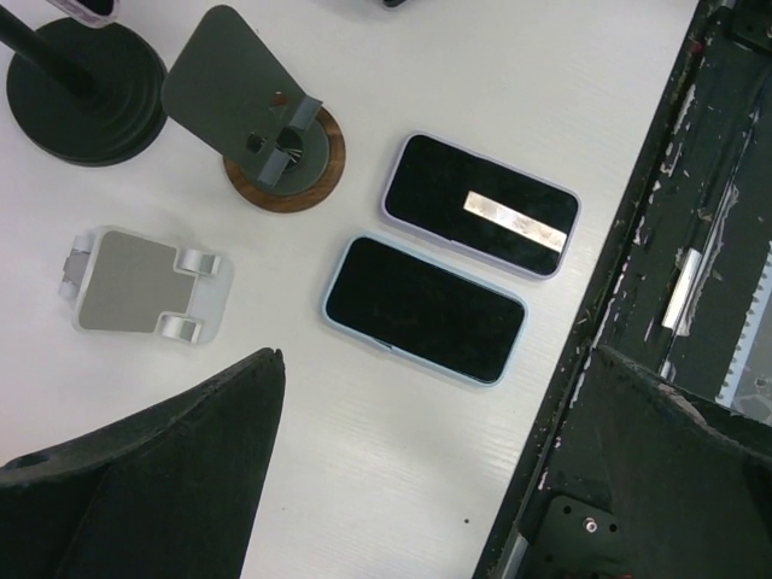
Question: If the right half of the photo were blacked out, could you still see the part of the black stand at column 86, row 72?
Answer: yes

Question: Hit the black stand at column 86, row 72 sideways toward the nearest side edge of the frame. Which way is that, right or left?
Answer: left

